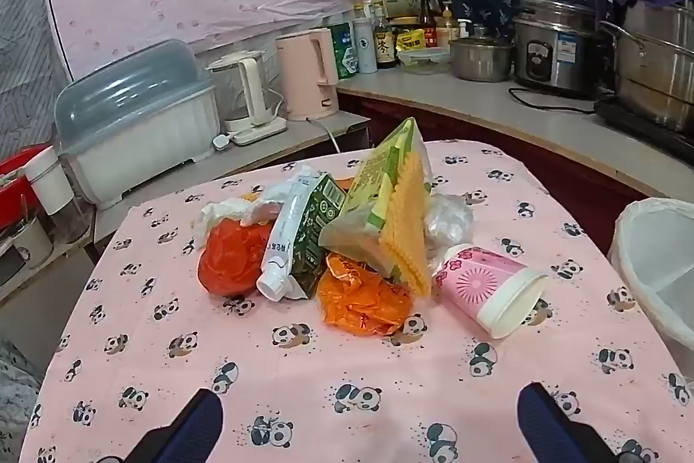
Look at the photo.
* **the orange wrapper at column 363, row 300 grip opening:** 6.0 cm
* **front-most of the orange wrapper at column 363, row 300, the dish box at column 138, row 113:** the orange wrapper
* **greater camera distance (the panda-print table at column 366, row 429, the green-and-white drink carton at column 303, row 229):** the green-and-white drink carton
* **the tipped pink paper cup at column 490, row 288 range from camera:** 27.7 cm
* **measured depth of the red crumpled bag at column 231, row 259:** 30.5 cm
